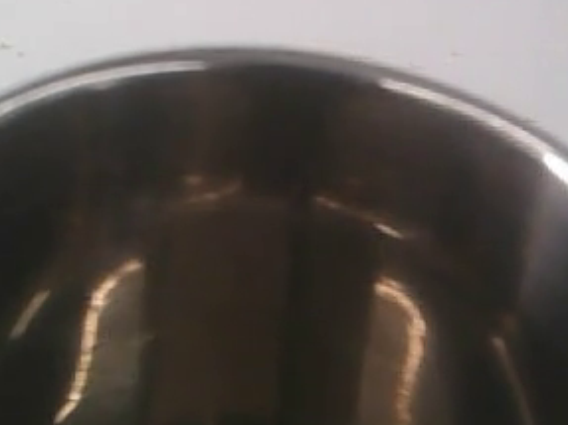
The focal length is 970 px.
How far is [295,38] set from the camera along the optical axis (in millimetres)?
267

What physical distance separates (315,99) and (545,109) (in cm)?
14.4

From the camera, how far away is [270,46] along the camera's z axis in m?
0.26

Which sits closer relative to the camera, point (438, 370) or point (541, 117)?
point (438, 370)

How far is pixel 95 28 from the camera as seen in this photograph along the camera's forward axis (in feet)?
0.89

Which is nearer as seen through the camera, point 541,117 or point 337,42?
point 541,117

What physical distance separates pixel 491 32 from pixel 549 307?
17.8 cm

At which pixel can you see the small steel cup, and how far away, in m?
(256,406), 0.104 m

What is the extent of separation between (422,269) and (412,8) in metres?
0.18

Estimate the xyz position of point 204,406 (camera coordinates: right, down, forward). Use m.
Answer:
(-0.008, 0.020, 0.103)

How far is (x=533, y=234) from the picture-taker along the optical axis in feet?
0.34

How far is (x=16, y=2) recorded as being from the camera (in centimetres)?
28.6

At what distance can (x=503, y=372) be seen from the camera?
0.11 metres

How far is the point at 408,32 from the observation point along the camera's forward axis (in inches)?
10.60

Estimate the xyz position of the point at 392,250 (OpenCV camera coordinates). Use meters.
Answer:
(0.013, 0.004, 0.116)

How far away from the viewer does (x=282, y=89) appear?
0.352ft

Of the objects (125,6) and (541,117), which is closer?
(541,117)

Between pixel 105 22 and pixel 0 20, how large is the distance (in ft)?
0.10
